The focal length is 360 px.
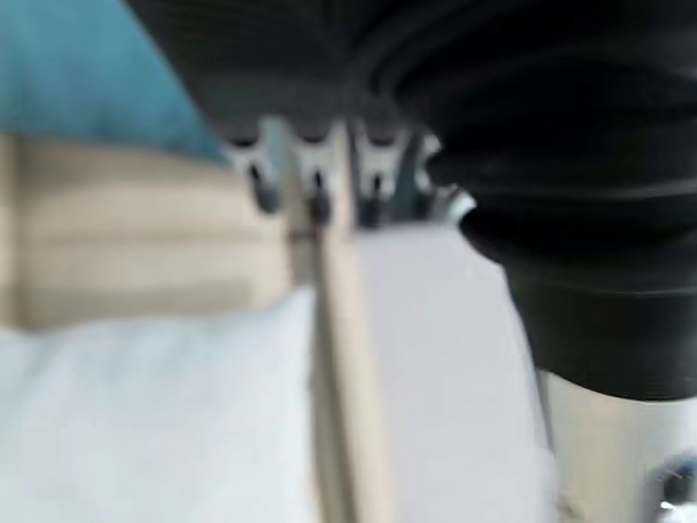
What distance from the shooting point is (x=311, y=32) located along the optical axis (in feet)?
0.221

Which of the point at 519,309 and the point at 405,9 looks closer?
the point at 405,9

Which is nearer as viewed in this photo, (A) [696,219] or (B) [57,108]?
(A) [696,219]

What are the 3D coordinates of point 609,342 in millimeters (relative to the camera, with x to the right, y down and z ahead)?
(52, 16, 69)

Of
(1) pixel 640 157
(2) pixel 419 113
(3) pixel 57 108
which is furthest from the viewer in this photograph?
(3) pixel 57 108

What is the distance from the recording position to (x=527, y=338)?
0.286 ft

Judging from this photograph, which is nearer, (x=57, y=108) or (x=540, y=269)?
(x=540, y=269)

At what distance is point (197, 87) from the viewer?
0.089 m

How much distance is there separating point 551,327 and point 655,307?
2.0 centimetres

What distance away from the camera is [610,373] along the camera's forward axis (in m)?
0.072

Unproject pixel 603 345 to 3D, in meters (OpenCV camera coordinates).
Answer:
(0.052, 0.017, 0.070)

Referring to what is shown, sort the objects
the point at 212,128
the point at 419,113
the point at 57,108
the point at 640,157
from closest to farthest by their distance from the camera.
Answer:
the point at 640,157, the point at 419,113, the point at 212,128, the point at 57,108

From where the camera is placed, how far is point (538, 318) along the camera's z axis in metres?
0.079

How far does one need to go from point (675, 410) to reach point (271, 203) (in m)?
0.145

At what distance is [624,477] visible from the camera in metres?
0.083

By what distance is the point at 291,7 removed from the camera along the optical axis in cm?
6.2

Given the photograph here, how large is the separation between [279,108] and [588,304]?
0.281 ft

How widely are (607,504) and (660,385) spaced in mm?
43

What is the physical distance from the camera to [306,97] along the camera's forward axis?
9.1cm

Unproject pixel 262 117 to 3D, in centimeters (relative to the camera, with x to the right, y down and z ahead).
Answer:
(-2.3, -3.9, 10.0)

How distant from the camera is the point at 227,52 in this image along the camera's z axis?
0.246ft

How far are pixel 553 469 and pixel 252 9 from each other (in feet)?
0.420

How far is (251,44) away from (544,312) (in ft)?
0.268
